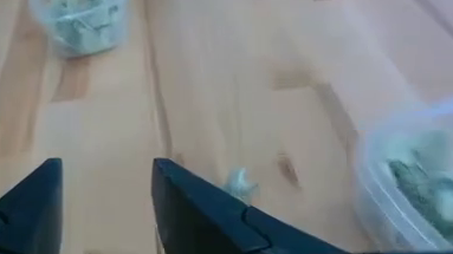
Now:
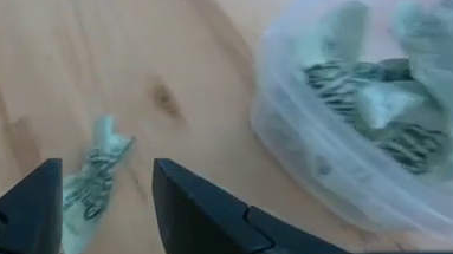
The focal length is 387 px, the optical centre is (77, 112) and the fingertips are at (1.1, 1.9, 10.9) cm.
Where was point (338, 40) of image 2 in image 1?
[425, 154]
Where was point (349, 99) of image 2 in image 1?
[426, 195]
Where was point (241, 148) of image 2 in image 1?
[343, 221]
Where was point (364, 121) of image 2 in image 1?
[438, 213]
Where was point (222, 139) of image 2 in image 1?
[328, 210]
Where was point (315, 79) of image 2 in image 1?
[401, 175]
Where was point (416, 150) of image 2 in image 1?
out of view
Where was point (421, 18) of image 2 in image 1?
out of view
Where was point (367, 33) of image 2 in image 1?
[446, 153]
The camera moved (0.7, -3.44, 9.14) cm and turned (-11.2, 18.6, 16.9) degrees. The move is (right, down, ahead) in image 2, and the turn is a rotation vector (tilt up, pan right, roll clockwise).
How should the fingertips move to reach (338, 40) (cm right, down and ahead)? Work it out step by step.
Same point in image 1: (425, 154)
Lens distortion: small
Corrected for the turn = (425, 154) rotated by (11.2, -18.6, -16.9) degrees = (237, 9)
Shift in x = 237 - 338 = -101 px
Pixels from centre = 237 - 77 = 160 px
Depth = (focal length × move right - pixels from centre × move ahead) / shift = (387 × 0.7 - 160 × 9.14) / (-101) = (270.9 - 1462.4) / (-101) = -1191.5 / (-101) = 11.8 cm
Right of the camera = (x - centre x) × depth / focal length = (338 - 77) × 11.8 / 387 = 8.0 cm
Down from the camera = (y - centre y) × depth / focal length = (40 - 112) × 11.8 / 387 = -2.2 cm
Offset = (right, down, depth) - fingertips = (8.0, -2.2, 11.8) - (1.1, 1.9, 10.9) = (6.9, -4.1, 0.9) cm
If I closed now, would that point be between the fingertips? no
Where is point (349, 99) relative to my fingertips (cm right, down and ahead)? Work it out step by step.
Same point in image 1: (426, 195)
Lens distortion: small
Corrected for the turn = (426, 195) rotated by (11.2, -18.6, -16.9) degrees = (243, 42)
Shift in x = 243 - 349 = -106 px
Pixels from centre = 243 - 77 = 166 px
Depth = (focal length × move right - pixels from centre × move ahead) / shift = (387 × 0.7 - 166 × 9.14) / (-106) = (270.9 - 1517.24) / (-106) = -1246.34 / (-106) = 11.8 cm
Right of the camera = (x - centre x) × depth / focal length = (349 - 77) × 11.8 / 387 = 8.3 cm
Down from the camera = (y - centre y) × depth / focal length = (99 - 112) × 11.8 / 387 = -0.4 cm
Offset = (right, down, depth) - fingertips = (8.3, -0.4, 11.8) - (1.1, 1.9, 10.9) = (7.2, -2.3, 0.9) cm
If I closed now, would that point be between the fingertips? no
